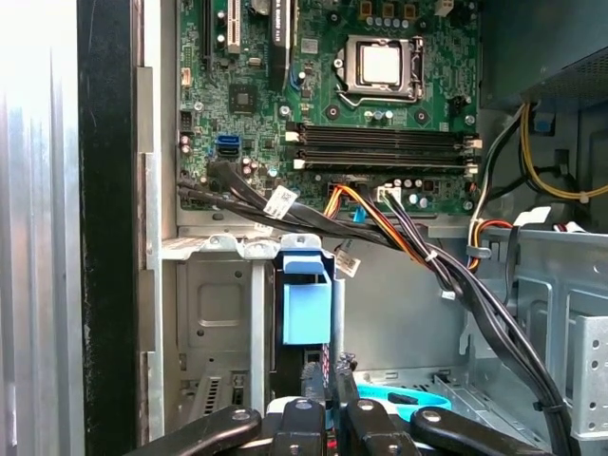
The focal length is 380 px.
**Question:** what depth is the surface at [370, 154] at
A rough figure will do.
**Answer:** 296 millimetres

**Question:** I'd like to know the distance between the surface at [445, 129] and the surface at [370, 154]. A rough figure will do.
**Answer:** 72 millimetres

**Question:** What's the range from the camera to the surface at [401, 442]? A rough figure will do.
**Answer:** 85 millimetres

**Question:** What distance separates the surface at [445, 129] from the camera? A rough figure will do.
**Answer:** 313 millimetres

